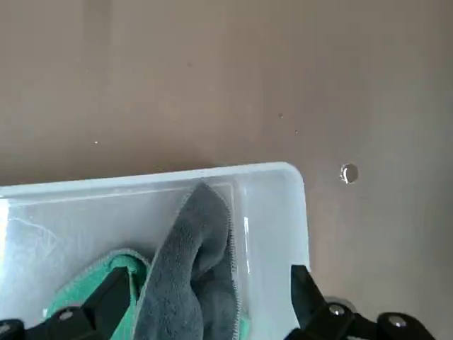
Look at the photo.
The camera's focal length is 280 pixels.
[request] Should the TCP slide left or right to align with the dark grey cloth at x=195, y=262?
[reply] The answer is left.
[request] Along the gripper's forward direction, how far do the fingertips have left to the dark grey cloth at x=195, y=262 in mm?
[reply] 54 mm in the pointing direction.
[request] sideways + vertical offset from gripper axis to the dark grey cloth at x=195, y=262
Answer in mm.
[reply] Shift 17 mm left and 23 mm down.
